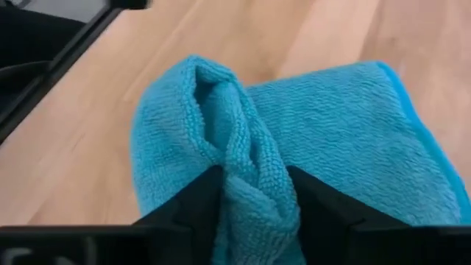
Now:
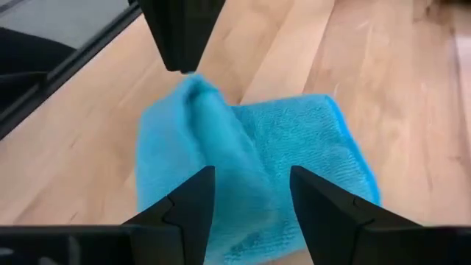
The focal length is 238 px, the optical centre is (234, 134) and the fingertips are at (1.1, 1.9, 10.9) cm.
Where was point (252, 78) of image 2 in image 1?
[286, 55]
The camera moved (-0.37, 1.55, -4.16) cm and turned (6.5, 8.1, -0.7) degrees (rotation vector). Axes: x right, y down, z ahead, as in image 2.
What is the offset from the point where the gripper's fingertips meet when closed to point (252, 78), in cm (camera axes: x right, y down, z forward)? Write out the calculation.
Same point in image 1: (286, 55)
Lens distortion: small
With the camera's turn undone = (286, 55) rotated by (-6.5, -8.1, 0.7) degrees = (251, 86)
Disparity in y = 86 − 78 = 8 px, too small to triangulate
Depth by eye ≈ 21.9 cm
Right of the camera = (x − centre x) × depth / focal length = (252 − 234) × 21.9 / 238 = 1.7 cm
Down from the camera = (y − centre y) × depth / focal length = (78 − 134) × 21.9 / 238 = -5.2 cm
Offset = (right, down, depth) − fingertips = (1.7, -5.2, 21.9) − (1.1, 1.9, 10.9) = (0.6, -7.1, 11.0) cm
If I closed now, would that point be between the fingertips? no
